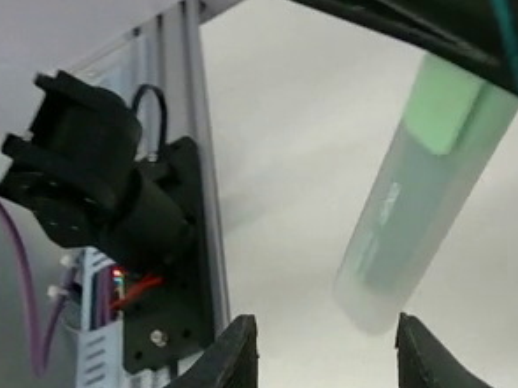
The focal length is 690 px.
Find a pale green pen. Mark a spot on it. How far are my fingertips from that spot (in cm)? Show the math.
Where the fingertips would meet: pixel (326, 336), depth ≈ 14.9 cm
Pale green pen: pixel (457, 116), depth ≈ 13.8 cm
Ahead = object depth - fingertip depth = 13.8 - 14.9 = -1.1 cm
Right of the fingertips ≈ 2.6 cm
Down from the fingertips ≈ -4.6 cm
Distance = √(ahead² + right² + down²) = √((-1.1)² + 2.6² + (-4.6)²) = 5.4 cm
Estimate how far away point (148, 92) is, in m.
0.644
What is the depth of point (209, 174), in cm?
54.3
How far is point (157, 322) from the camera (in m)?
0.474
